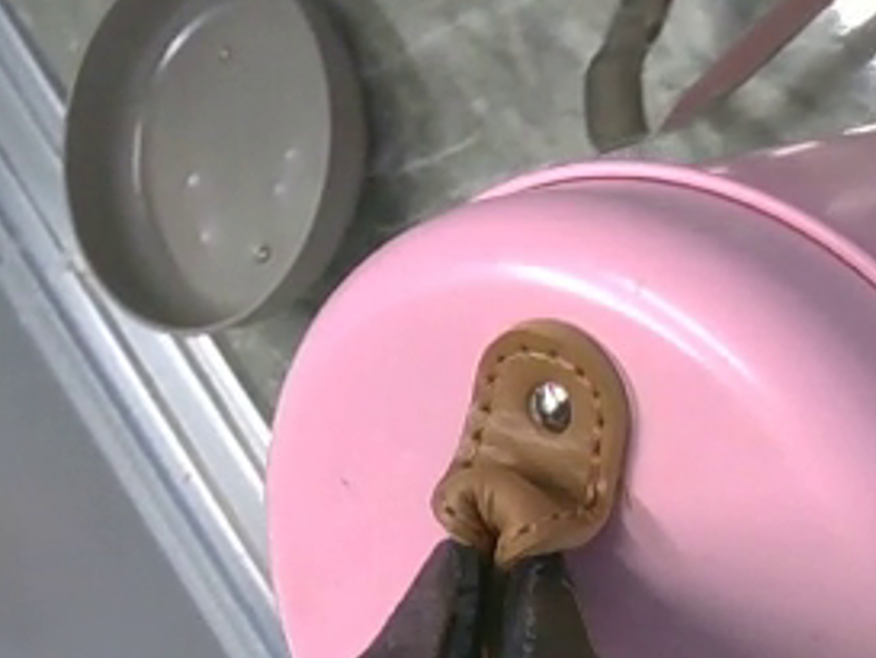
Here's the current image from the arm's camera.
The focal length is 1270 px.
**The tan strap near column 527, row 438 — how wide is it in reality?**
1.9 cm

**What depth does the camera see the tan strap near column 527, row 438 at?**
13.9 cm

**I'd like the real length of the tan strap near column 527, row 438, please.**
2.7 cm

